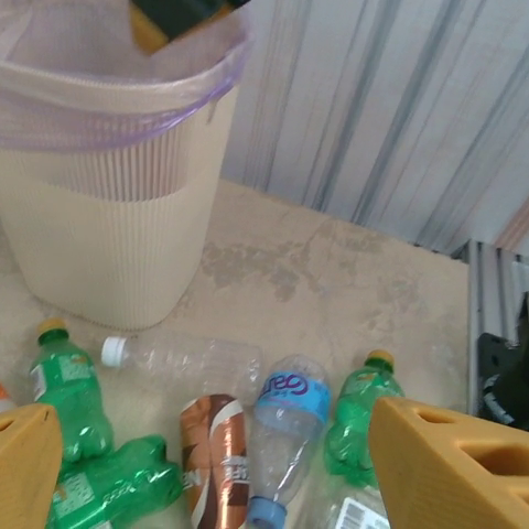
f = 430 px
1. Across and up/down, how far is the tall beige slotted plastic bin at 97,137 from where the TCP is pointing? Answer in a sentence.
Lining up the fingers on the tall beige slotted plastic bin at 97,137 means moving them 8.4 cm left and 1.5 cm up.
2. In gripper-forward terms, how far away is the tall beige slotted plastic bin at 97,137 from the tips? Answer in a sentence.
Looking down the gripper's axis, the fingertips are behind the tall beige slotted plastic bin at 97,137 by 25.7 cm.
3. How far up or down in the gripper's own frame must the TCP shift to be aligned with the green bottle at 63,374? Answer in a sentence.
In the tool frame, the vertical correction needed to align with the green bottle at 63,374 is 19.4 cm down.
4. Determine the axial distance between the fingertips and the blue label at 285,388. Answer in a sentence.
In the gripper's forward direction, the gap from the tips to the blue label at 285,388 measures 25.3 cm.
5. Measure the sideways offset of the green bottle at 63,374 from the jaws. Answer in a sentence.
The side-to-side move that centers the gripper on the green bottle at 63,374 is 13.5 cm left.
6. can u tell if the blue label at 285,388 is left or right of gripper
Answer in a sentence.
Horizontally, the blue label at 285,388 is offset from the gripper to the right.
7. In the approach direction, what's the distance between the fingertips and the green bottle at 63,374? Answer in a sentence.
Projected onto the approach axis, the distance from the fingertips to the green bottle at 63,374 comes to 23.8 cm.
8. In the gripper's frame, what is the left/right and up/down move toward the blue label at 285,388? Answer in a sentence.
In the gripper's frame, pointing the fingers straight at the blue label at 285,388 calls for a shift of 7.4 cm right and 22.3 cm down.
